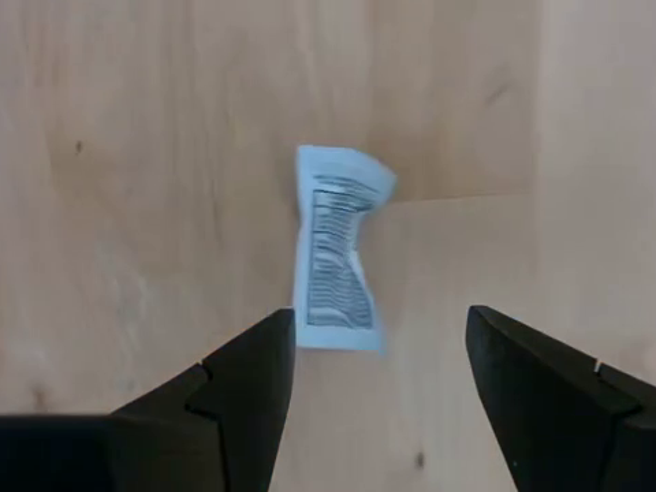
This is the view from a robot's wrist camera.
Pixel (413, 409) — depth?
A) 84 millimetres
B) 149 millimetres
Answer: B
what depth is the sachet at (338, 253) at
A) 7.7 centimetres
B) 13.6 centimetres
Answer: B
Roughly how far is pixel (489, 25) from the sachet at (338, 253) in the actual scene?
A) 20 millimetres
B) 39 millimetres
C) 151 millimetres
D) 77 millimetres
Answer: D
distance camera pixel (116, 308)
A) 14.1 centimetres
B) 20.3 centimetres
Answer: A
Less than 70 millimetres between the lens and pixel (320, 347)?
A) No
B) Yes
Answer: A
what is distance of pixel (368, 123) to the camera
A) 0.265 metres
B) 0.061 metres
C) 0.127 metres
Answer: C
